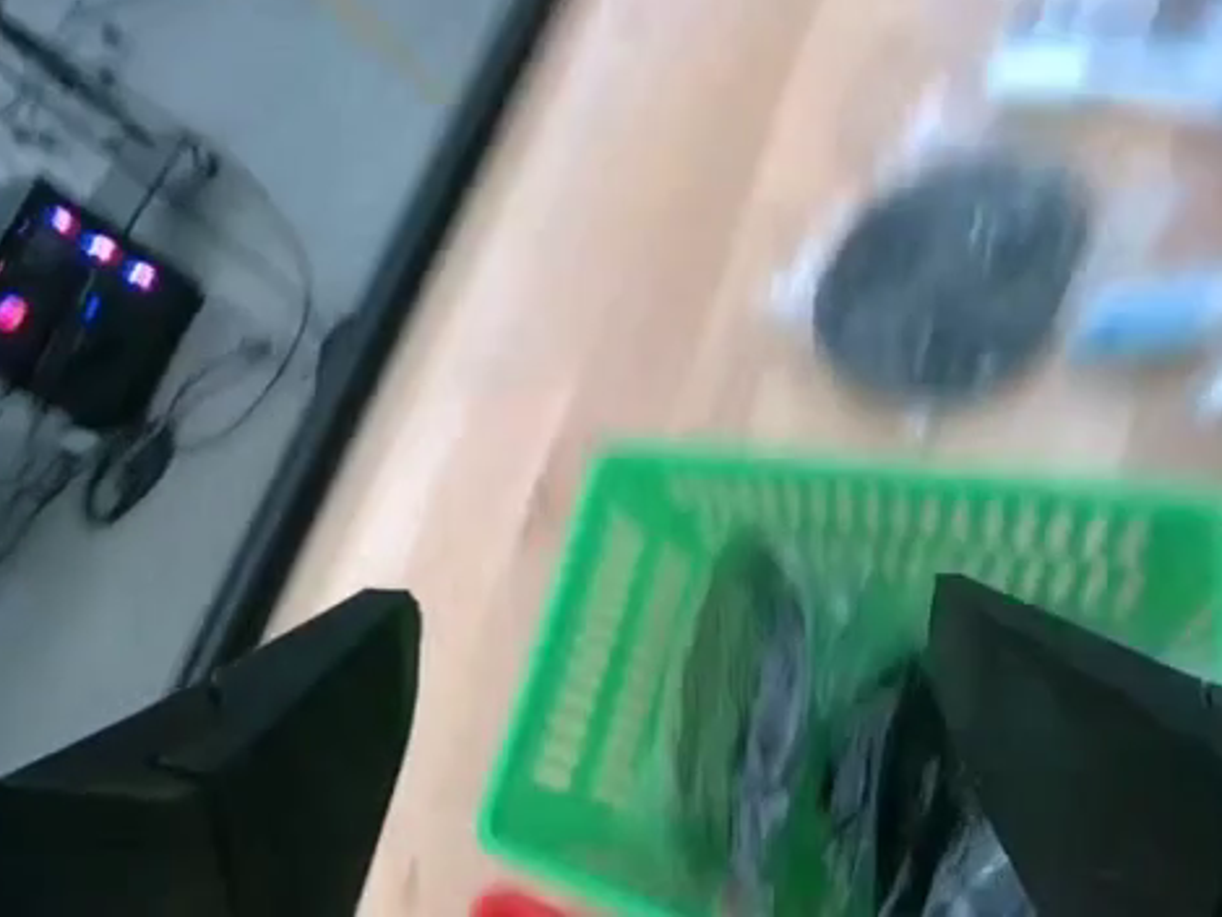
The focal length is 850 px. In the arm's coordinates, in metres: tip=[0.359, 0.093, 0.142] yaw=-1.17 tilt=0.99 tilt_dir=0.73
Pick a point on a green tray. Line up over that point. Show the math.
Green tray: at (1121, 553)
Where the gripper would land: (883, 796)
Offset right in the image ≈ 0.066 m
Offset up in the image ≈ 0.037 m
Image right, in the arm's axes = (cos(yaw), sin(yaw)) = (cos(-1.17), sin(-1.17)) = (0.390, -0.921)
Image up, in the arm's axes = (-sin(yaw), cos(yaw)) = (0.921, 0.390)
Move = offset right × image right + offset up × image up = 0.066 × (0.390, -0.921) + 0.037 × (0.921, 0.390) = (0.060, -0.046) m
Goal = tip + move = (0.359, 0.093) + (0.060, -0.046) = (0.419, 0.047) m
Length of the move = √(0.060² + (-0.046)²) = 0.076 m
Lined up before the move (within 0.02 m)? 0.076 ≥ 0.02, so no
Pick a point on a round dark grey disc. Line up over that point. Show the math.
Round dark grey disc: at (947, 277)
Where the gripper would land: (883, 796)
Offset right in the image ≈ 0.049 m
Offset up in the image ≈ 0.144 m
Image right, in the arm's axes = (cos(yaw), sin(yaw)) = (cos(-1.17), sin(-1.17)) = (0.390, -0.921)
Image up, in the arm's axes = (-sin(yaw), cos(yaw)) = (0.921, 0.390)
Move = offset right × image right + offset up × image up = 0.049 × (0.390, -0.921) + 0.144 × (0.921, 0.390) = (0.152, 0.011) m
Goal = tip + move = (0.359, 0.093) + (0.152, 0.011) = (0.511, 0.104) m
Length of the move = √(0.152² + 0.011²) = 0.152 m
Lined up before the move (within 0.02 m)? 0.152 ≥ 0.02, so no
